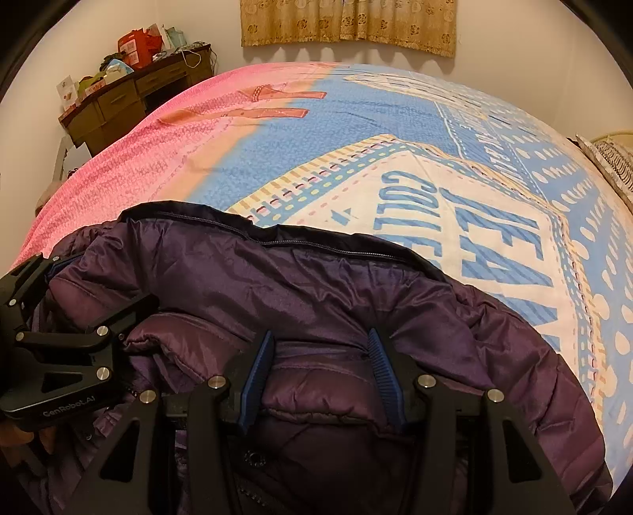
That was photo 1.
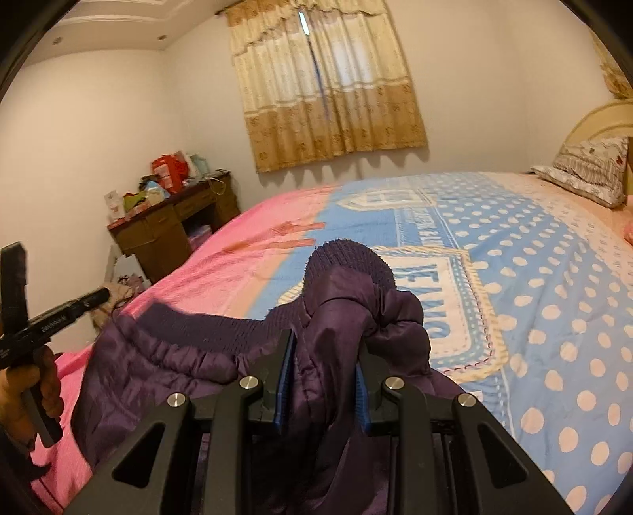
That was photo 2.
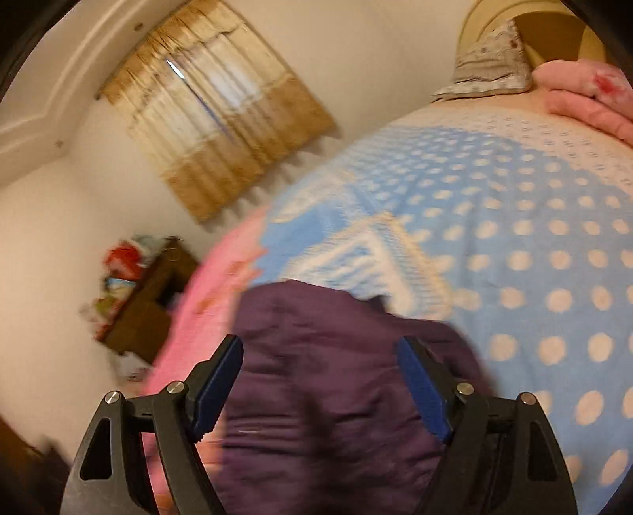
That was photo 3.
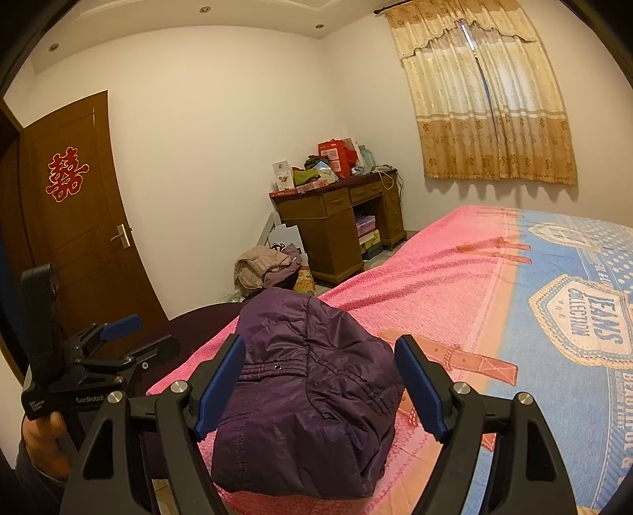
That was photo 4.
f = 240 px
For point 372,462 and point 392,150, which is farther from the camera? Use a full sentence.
Of the two, point 372,462 and point 392,150, the farther is point 392,150.
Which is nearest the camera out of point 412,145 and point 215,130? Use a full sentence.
Comparing point 412,145 and point 215,130, the smaller distance from the camera belongs to point 215,130.
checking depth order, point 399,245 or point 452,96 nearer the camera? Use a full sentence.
Point 399,245 and point 452,96 differ in depth, and the closer of them is point 452,96.
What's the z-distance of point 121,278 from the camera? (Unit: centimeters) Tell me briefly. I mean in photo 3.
The camera is separated from point 121,278 by 164.0 centimetres.
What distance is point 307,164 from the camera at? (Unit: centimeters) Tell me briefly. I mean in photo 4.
The z-distance from the camera to point 307,164 is 205.3 centimetres.
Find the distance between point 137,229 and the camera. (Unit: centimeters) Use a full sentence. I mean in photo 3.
The distance between the camera and point 137,229 comes out to 199.0 centimetres.
